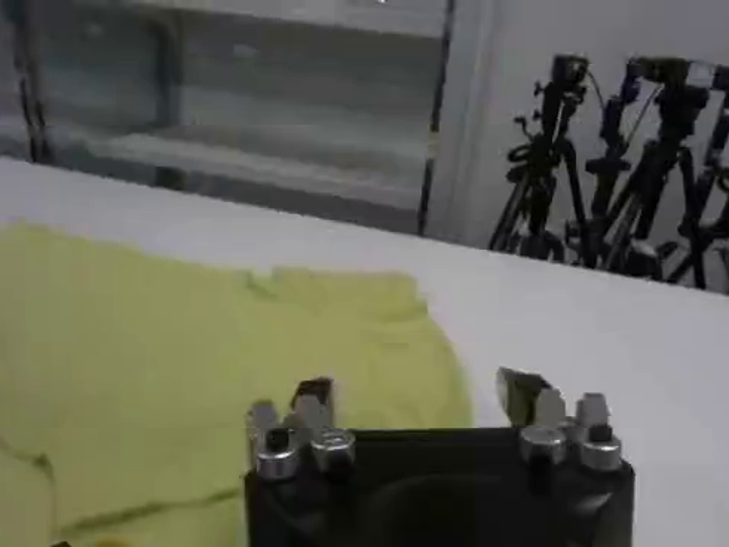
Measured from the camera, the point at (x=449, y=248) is 64 centimeters away.
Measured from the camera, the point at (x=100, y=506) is 26 centimeters away.
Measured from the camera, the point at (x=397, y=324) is 46 centimeters away.
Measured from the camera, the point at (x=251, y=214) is 70 centimeters away.
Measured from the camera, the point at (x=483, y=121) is 149 centimeters away.
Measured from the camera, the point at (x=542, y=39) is 140 centimeters away.
